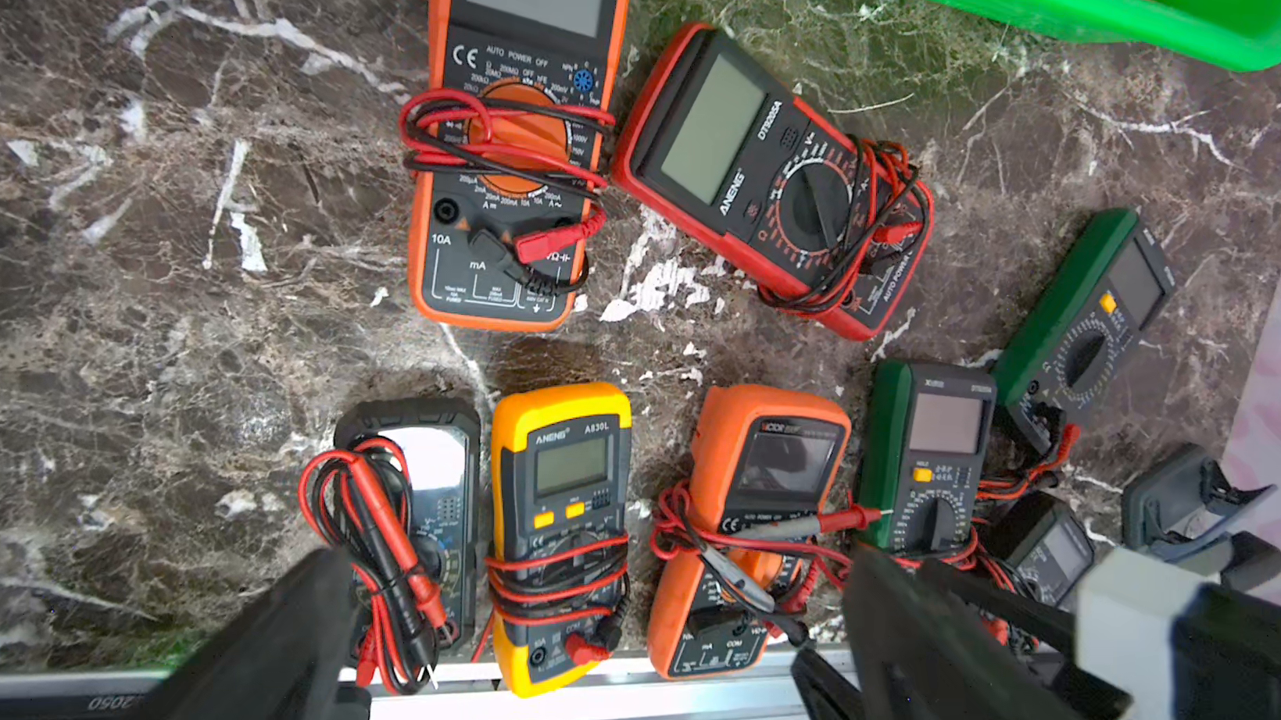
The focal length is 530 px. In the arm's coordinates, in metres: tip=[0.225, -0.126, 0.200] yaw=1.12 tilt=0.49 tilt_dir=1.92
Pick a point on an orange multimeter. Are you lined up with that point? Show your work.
Orange multimeter: pixel (526, 100)
Where the gripper would land: (471, 342)
Offset right in the image ~ 0.020 m
Offset up in the image ~ 0.105 m
Image right, in the arm's axes = (cos(yaw), sin(yaw)) = (cos(1.12), sin(1.12)) = (0.436, 0.900)
Image up, in the arm's axes = (-sin(yaw), cos(yaw)) = (-0.900, 0.436)
Move = offset right * image right + offset up * image up = 0.020 * (0.436, 0.900) + 0.105 * (-0.900, 0.436) = (-0.086, 0.064) m
Target = tip + move = (0.225, -0.126) + (-0.086, 0.064) = (0.139, -0.062) m
Distance to move = sqrt((-0.086)**2 + 0.064**2) = 0.107 m
Lined up (within 0.02 m)? 0.107 >= 0.02, so no
